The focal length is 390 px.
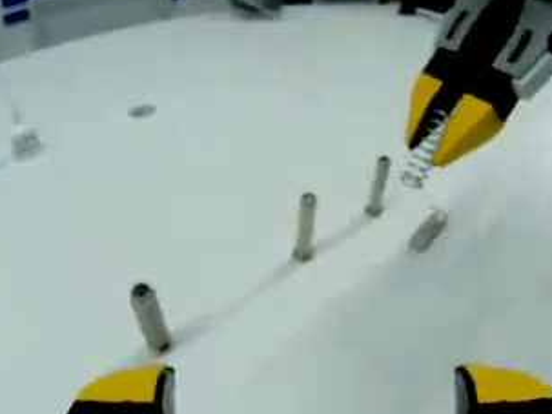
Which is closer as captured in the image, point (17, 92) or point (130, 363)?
point (130, 363)

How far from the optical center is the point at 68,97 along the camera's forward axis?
546mm

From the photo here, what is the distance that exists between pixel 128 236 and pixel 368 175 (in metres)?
0.249

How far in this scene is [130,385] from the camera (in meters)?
0.094

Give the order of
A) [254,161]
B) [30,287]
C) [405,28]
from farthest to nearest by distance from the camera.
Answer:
[405,28] → [254,161] → [30,287]

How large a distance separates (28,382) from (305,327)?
7.74 inches

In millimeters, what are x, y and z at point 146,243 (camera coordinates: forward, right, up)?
(310, -108, -31)

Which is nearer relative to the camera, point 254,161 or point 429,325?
point 429,325

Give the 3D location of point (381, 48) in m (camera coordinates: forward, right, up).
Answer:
(0.855, 0.251, 0.383)

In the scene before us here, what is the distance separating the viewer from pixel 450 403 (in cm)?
20.5

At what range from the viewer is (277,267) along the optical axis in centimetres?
29.8

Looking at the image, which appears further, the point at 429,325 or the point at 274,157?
the point at 274,157

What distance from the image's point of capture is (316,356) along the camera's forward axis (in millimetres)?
237

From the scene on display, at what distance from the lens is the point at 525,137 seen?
0.519 meters

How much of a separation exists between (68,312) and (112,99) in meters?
0.387

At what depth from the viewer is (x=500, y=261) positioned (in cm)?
30.4

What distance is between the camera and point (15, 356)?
0.696 feet

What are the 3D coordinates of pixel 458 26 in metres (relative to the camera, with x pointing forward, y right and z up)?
(0.210, 0.116, 0.116)

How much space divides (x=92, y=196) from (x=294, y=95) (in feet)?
1.109

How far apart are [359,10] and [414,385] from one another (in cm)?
141.6

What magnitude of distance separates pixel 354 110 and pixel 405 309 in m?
0.347

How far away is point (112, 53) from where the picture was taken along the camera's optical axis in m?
0.738

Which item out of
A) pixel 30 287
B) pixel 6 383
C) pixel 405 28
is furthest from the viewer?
pixel 405 28
